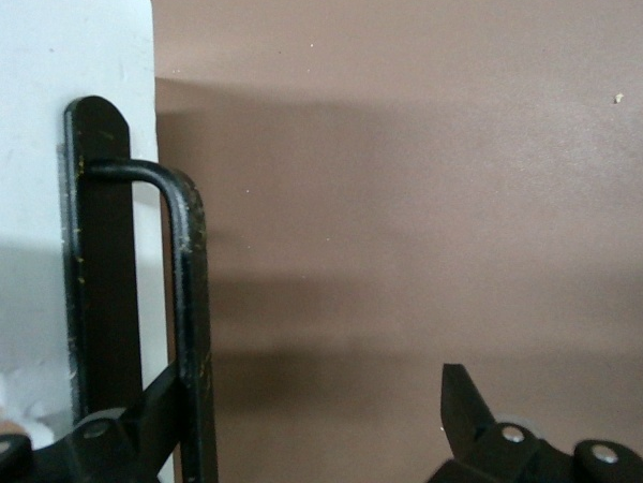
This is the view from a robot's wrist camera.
Prompt: What left-right shift would put the TCP in line with the black handle located at [191, 323]? Roughly is fine.
Response: left 4 centimetres

